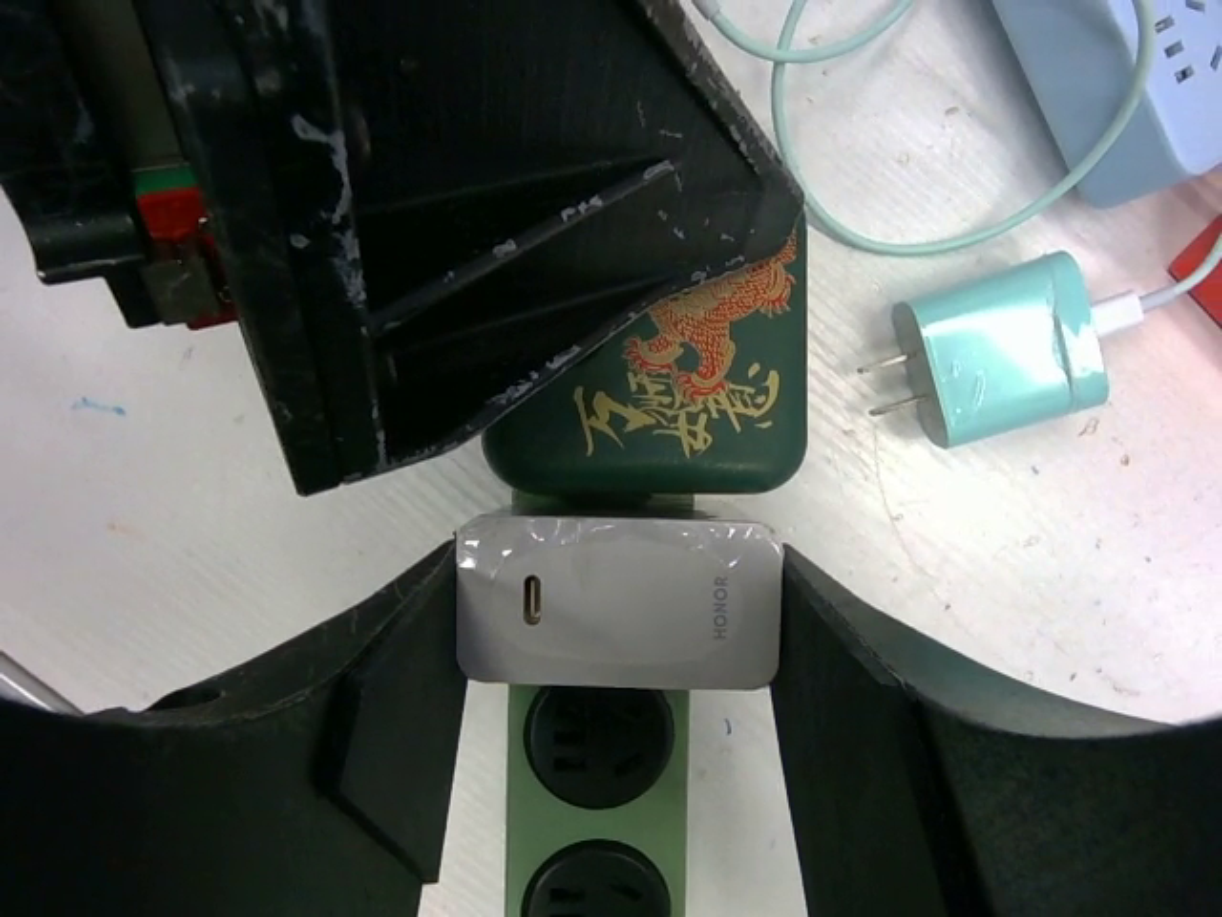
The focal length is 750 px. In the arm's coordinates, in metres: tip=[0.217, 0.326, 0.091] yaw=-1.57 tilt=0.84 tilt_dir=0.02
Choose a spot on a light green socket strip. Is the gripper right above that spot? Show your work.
Light green socket strip: at (541, 822)
Going straight down, the gripper lands at: (619, 560)
Gap right in the picture ≈ -0.019 m
Gap up in the picture ≈ -0.067 m
Picture right, in the arm's axes = (cos(yaw), sin(yaw)) = (cos(-1.57), sin(-1.57)) = (0.001, -1.000)
Picture up, in the arm's axes = (-sin(yaw), cos(yaw)) = (1.000, 0.001)
Move = gap right * picture right + gap up * picture up = -0.019 * (0.001, -1.000) + (-0.067) * (1.000, 0.001) = (-0.067, 0.019) m
New position = tip + move = (0.217, 0.326) + (-0.067, 0.019) = (0.150, 0.345) m
Distance to move = sqrt((-0.067)^2 + 0.019^2) = 0.070 m
Lined up (within 0.02 m)? 0.070 >= 0.02, so no
